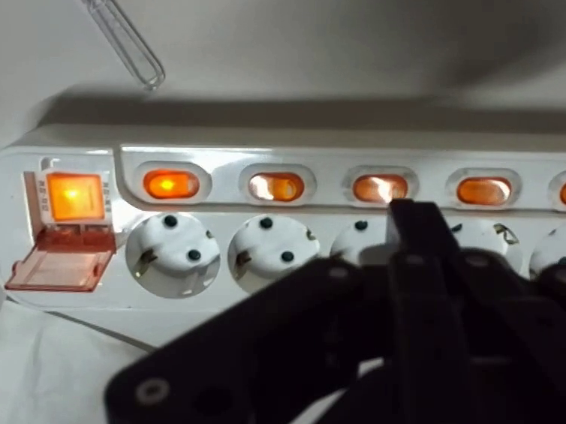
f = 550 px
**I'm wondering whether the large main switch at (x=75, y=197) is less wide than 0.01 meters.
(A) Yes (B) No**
B

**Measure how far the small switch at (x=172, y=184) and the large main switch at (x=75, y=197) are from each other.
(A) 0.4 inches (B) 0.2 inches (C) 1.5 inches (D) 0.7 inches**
C

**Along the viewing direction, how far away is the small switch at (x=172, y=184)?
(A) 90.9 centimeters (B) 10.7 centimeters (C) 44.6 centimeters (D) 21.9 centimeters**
D

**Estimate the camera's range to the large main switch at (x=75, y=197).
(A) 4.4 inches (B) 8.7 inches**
B

